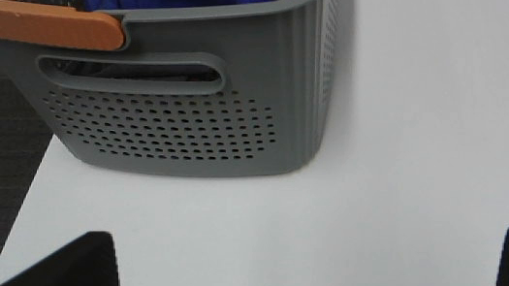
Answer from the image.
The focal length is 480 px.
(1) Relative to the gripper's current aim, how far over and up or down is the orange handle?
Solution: left 137 mm / up 34 mm
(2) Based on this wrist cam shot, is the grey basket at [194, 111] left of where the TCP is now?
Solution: yep
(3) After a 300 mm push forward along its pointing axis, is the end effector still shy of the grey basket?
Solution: nope
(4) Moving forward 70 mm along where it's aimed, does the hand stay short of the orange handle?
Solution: yep
